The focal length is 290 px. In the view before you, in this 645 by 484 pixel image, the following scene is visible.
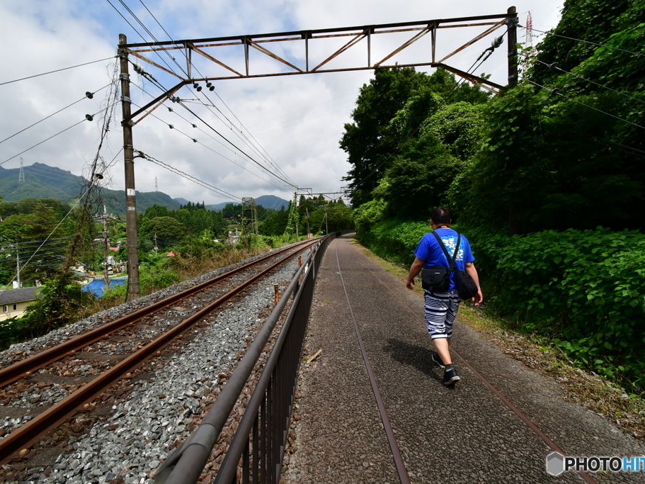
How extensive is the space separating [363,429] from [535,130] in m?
6.12

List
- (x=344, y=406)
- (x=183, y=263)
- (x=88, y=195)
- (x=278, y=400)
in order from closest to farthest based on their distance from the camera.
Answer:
1. (x=278, y=400)
2. (x=344, y=406)
3. (x=88, y=195)
4. (x=183, y=263)

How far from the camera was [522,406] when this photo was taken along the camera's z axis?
2.88 meters

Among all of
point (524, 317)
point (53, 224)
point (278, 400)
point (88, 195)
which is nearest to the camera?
point (278, 400)

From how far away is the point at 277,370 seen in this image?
202 centimetres

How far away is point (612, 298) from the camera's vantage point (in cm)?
340

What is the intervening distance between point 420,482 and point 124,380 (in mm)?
3697

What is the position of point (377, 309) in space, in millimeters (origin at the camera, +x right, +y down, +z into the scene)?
(1118, 1407, 6168)

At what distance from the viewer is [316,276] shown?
1045 centimetres

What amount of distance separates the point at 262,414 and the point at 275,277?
9821 mm

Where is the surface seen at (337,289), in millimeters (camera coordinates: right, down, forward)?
(391, 1330, 8203)

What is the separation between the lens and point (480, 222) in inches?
313

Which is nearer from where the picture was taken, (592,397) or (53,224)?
(592,397)

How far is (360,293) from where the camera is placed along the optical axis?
759cm

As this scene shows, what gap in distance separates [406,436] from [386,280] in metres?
7.20

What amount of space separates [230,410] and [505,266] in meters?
5.49

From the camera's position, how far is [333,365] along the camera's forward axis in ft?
12.3

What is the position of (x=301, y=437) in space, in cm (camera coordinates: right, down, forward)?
(-18, 168, 251)

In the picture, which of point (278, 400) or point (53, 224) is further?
point (53, 224)

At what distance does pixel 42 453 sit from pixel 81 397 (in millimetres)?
732

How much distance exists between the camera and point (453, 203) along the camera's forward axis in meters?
9.50

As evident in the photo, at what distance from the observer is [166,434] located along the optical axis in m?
2.79

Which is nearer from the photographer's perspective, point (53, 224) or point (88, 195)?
point (88, 195)
